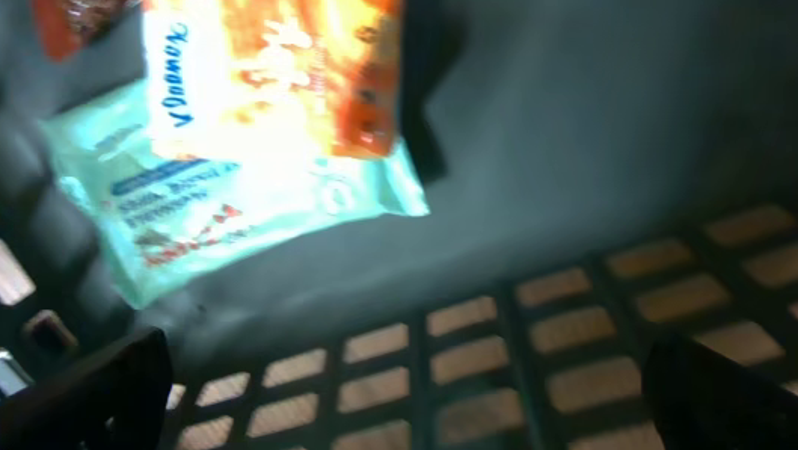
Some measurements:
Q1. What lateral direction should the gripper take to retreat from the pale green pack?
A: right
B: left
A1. A

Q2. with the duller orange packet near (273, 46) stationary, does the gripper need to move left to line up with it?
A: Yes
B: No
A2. A

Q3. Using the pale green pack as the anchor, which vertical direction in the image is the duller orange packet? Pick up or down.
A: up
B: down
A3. A

